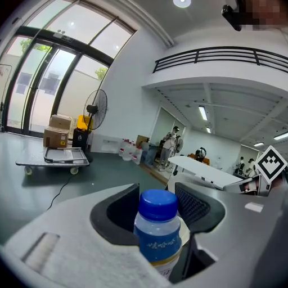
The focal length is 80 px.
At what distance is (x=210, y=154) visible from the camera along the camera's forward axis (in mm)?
5415

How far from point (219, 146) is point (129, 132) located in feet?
21.495

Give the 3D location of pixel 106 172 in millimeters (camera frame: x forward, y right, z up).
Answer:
(1626, -753, -560)

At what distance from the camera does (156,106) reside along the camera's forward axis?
3.545 metres

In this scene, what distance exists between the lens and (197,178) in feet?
1.355

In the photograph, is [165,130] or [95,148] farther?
[165,130]

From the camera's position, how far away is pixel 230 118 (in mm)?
2514

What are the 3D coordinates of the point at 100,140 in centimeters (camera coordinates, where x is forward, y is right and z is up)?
(239.7, -124.7, 8.7)

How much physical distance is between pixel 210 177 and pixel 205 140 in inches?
271.09

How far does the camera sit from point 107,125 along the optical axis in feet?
8.262

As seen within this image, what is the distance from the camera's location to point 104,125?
2.460 meters

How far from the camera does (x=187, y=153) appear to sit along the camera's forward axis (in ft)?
22.195

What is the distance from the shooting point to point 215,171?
79.9cm

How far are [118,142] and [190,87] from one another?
292.9 centimetres

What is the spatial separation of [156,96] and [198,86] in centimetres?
185.7

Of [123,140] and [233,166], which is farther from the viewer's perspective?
[233,166]
